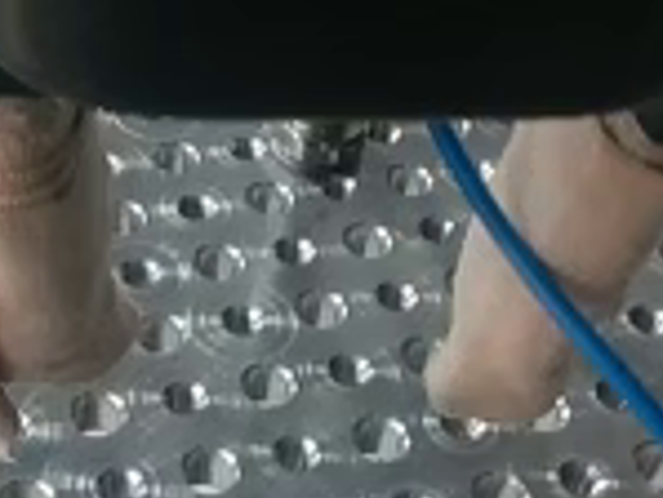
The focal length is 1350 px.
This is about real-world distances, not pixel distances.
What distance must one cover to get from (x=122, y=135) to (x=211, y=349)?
0.06 m

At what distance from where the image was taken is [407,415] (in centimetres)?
22.1

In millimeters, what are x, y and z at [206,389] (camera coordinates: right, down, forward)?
(-20, 23, 218)

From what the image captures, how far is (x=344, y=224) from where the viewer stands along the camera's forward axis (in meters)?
0.25

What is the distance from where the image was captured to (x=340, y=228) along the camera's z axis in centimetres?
25.0

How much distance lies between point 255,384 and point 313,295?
2.3 centimetres

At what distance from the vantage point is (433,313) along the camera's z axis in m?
0.24

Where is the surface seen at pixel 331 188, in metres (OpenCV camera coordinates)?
(0.000, -0.011, 0.258)

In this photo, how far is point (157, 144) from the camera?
0.846 feet

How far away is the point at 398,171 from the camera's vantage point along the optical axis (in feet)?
0.87

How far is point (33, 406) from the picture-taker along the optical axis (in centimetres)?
21.0

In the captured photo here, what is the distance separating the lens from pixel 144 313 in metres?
0.23

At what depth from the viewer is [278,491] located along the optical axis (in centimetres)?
20.6

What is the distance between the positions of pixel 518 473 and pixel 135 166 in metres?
0.09

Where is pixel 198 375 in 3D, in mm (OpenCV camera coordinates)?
(-22, 21, 220)
